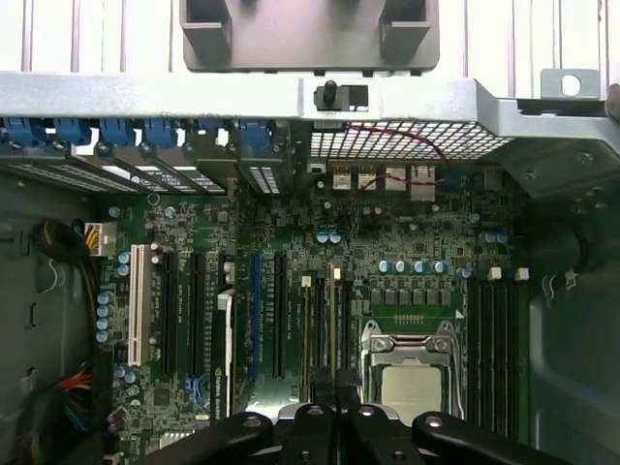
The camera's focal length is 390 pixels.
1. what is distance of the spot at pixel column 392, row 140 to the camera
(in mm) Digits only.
215
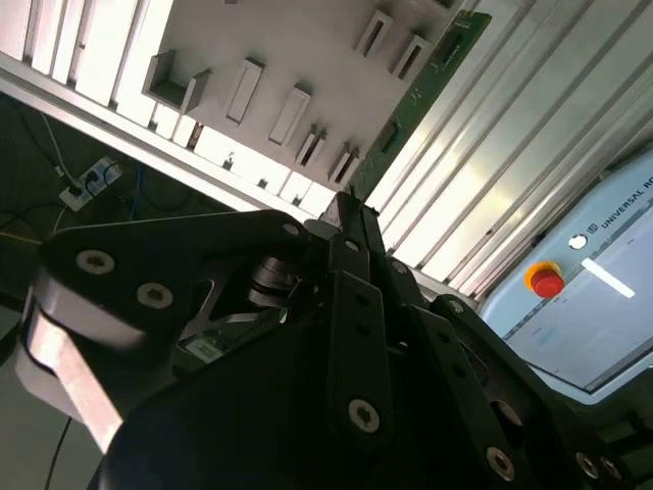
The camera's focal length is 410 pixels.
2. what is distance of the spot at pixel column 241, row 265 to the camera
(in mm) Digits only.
106
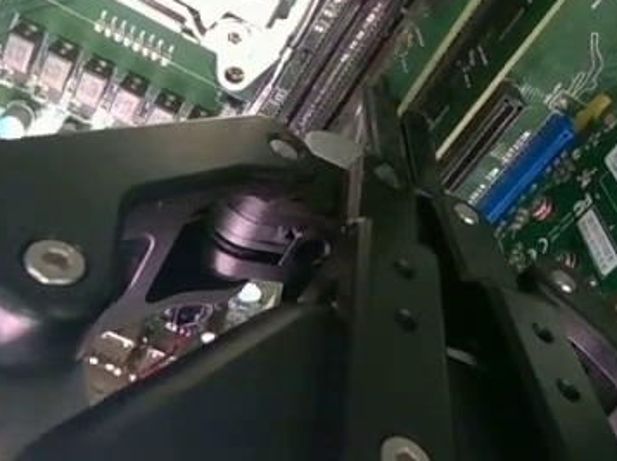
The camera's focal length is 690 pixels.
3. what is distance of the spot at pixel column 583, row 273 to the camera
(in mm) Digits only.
157
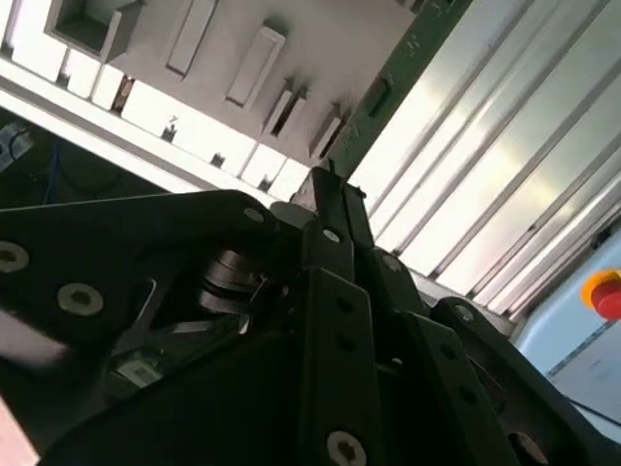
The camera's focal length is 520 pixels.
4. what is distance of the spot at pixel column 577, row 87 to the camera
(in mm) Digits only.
349
